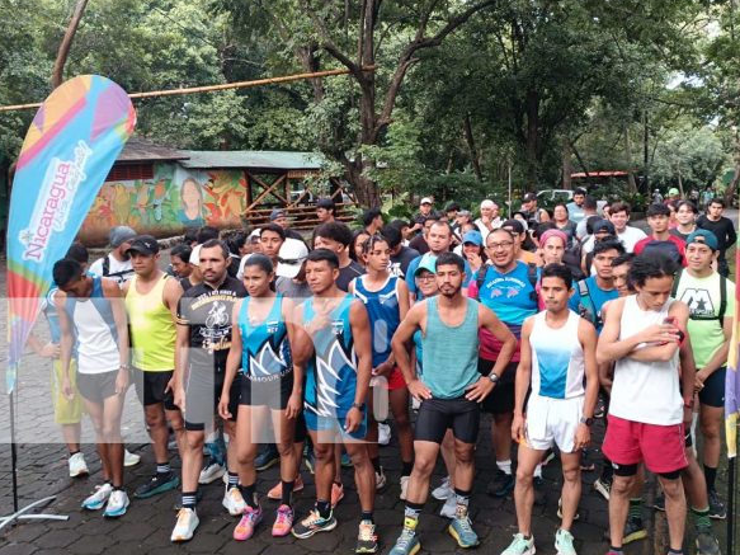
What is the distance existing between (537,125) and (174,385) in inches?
737

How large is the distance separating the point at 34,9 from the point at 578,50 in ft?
48.8

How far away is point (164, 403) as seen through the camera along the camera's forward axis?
184 inches

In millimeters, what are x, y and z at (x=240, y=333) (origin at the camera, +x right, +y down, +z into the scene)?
(-856, 370, 4302)

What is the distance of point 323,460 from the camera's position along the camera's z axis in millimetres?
4216

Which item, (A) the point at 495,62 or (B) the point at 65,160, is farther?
(A) the point at 495,62

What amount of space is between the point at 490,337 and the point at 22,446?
14.6 ft

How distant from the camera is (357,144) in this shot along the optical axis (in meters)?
15.4

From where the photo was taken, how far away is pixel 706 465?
13.9 feet

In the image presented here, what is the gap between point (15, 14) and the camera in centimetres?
1702

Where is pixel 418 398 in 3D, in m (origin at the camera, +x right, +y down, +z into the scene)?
(0.31, 0.77, 4.09)

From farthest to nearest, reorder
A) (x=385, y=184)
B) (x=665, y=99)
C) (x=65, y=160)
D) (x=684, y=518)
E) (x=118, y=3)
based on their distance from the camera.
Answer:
1. (x=665, y=99)
2. (x=118, y=3)
3. (x=385, y=184)
4. (x=65, y=160)
5. (x=684, y=518)

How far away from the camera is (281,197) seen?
25054 mm

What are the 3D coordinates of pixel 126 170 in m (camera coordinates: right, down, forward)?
(-8.03, -3.52, 21.49)

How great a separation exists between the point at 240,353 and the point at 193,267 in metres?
1.04

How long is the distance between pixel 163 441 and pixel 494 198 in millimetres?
13388

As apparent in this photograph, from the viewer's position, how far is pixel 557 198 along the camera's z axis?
68.7 feet

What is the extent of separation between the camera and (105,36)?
17769 millimetres

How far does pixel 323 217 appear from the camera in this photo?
7.01 metres

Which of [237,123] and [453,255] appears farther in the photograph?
[237,123]

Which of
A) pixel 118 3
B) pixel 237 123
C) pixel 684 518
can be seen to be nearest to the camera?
pixel 684 518

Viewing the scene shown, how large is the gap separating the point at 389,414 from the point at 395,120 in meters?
9.27

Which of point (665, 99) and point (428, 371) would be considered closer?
point (428, 371)
